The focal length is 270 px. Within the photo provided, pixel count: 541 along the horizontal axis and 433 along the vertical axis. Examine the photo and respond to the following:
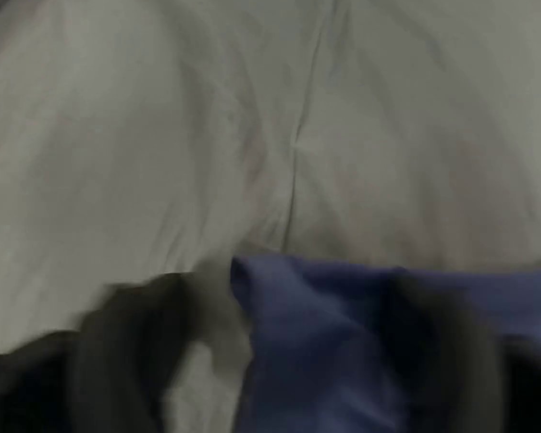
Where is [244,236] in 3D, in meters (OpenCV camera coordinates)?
(-0.011, 0.009, 0.116)

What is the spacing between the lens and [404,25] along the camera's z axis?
162 millimetres

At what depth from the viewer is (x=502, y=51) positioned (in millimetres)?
163

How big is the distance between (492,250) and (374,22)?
17.9 cm

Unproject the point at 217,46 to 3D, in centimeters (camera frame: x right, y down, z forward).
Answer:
(-3.6, -10.6, 14.8)

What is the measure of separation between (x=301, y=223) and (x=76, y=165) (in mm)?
123

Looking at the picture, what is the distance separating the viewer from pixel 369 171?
12.5 centimetres

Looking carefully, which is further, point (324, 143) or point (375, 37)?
point (375, 37)

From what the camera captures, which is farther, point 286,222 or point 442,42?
point 442,42

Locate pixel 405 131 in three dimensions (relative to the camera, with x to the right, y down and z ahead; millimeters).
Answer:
(74, -44, 132)

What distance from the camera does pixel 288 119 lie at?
133 millimetres

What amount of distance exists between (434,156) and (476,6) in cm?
26.1

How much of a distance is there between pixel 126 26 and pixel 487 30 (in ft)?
1.127

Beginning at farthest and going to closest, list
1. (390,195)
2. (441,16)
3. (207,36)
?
(441,16) → (207,36) → (390,195)

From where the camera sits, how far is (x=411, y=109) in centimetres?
13.7

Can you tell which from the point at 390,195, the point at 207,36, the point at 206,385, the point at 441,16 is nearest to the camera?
the point at 206,385

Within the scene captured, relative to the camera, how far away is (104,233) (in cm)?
11.5

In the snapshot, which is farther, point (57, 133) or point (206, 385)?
point (57, 133)

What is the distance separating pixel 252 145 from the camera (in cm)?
12.8

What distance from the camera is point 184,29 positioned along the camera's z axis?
153 millimetres

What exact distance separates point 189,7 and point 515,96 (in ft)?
0.907

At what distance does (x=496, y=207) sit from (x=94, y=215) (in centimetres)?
21.1

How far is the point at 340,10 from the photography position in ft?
0.538
